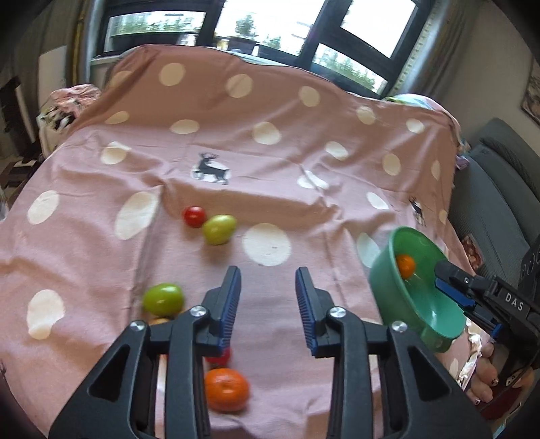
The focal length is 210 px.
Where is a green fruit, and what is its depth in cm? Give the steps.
Pixel: (220, 227)
Edges: (204, 236), (236, 222)
Apparent size = √((236 - 204)² + (236 - 222)²) = 35 px
Real size ≈ 4.4 cm
Depth = focal length · real size / apparent size = 210 · 4.4 / 35 = 26.4 cm
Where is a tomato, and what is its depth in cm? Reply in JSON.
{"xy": [194, 215], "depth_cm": 25.3}
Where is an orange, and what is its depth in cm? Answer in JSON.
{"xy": [405, 262], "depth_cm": 29.6}
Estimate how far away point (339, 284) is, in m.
0.251
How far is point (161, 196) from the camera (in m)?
0.246
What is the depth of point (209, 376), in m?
0.131
